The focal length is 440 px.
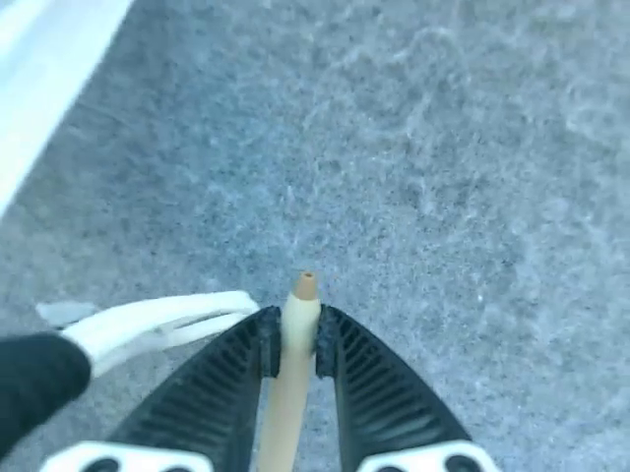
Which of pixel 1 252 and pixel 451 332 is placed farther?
pixel 1 252

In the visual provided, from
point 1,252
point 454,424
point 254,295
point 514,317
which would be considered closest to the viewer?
point 454,424

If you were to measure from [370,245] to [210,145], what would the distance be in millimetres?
80

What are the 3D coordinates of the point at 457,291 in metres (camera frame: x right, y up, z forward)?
(0.053, -0.022, 0.179)

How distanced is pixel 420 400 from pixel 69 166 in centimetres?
18.9

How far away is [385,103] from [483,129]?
0.126 feet

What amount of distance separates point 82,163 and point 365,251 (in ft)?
0.441

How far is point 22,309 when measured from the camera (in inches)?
8.68

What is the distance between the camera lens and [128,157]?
19.8 centimetres

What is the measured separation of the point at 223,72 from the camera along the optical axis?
184 mm

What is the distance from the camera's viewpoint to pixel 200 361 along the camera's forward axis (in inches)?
3.99

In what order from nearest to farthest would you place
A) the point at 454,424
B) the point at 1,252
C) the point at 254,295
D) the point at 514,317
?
the point at 454,424 → the point at 514,317 → the point at 254,295 → the point at 1,252

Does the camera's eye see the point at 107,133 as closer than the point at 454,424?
No

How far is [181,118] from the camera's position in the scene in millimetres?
190

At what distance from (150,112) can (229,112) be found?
36 millimetres

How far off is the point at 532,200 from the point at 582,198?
0.017 metres

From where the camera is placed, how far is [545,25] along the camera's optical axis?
15.9cm

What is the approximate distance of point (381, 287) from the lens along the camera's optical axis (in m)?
0.185

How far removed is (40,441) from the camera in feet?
0.757

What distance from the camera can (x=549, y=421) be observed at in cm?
17.9

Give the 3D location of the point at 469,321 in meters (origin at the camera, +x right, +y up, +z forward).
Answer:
(0.057, -0.034, 0.179)

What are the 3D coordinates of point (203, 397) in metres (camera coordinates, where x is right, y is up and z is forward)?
(-0.025, -0.033, 0.091)
